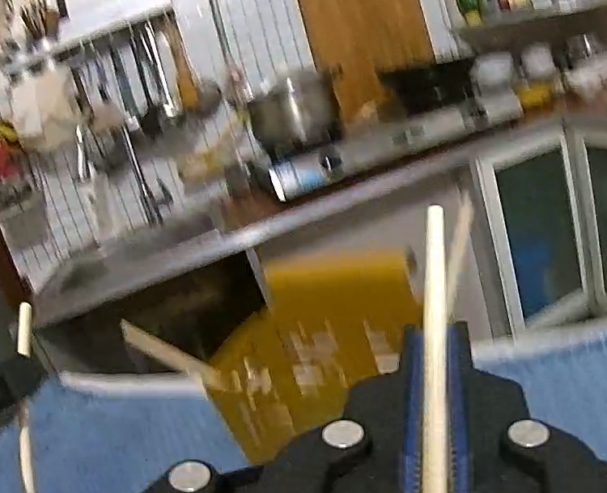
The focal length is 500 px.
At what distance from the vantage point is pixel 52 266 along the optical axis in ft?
5.133

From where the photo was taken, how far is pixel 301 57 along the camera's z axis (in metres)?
1.574

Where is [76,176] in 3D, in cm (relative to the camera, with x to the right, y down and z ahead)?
(-61.3, -16.8, 122.0)

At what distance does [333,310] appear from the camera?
330mm

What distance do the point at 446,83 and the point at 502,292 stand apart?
0.609 m

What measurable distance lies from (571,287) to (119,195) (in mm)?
1459

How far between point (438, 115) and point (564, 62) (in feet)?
2.593

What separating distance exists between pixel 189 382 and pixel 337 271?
330mm

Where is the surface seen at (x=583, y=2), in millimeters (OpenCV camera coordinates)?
(850, -779, 1252)

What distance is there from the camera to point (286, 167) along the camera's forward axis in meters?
1.150

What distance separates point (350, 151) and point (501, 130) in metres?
0.410

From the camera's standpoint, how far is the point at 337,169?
1.162 meters

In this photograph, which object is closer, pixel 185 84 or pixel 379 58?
pixel 185 84

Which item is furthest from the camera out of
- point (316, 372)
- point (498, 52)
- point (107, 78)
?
point (498, 52)

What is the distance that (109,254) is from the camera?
1333mm

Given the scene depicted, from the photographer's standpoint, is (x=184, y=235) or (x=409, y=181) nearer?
(x=409, y=181)

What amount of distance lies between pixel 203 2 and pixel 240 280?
894 mm

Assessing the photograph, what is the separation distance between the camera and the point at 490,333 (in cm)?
140.1

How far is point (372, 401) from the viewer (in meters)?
0.092

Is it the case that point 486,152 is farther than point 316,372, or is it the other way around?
point 486,152

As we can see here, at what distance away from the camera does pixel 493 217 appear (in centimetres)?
122.2

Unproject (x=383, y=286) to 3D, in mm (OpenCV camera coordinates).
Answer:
(49, 25, 305)

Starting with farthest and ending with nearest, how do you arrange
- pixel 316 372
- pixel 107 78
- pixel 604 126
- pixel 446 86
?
1. pixel 107 78
2. pixel 446 86
3. pixel 604 126
4. pixel 316 372
